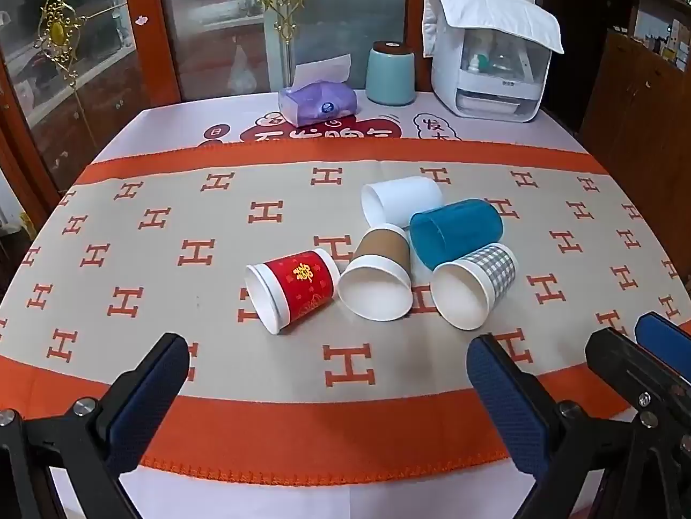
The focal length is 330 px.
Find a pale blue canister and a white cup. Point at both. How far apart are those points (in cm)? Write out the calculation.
Pale blue canister: pixel (390, 72), depth: about 62.8 cm
White cup: pixel (400, 200), depth: about 37.9 cm
Difference in the image plane: about 31.7 cm
Depth difference = 62.8 - 37.9 = 24.9 cm
Distance = sqrt(difference in the image plane^2 + depth difference^2) = sqrt(31.7^2 + 24.9^2) = 40.3 cm
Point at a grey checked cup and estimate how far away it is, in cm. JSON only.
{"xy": [475, 284], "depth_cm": 29.2}
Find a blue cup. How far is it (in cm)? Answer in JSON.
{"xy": [457, 232], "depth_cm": 33.7}
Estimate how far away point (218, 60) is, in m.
0.726
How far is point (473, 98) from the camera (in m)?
0.617
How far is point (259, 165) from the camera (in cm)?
52.7
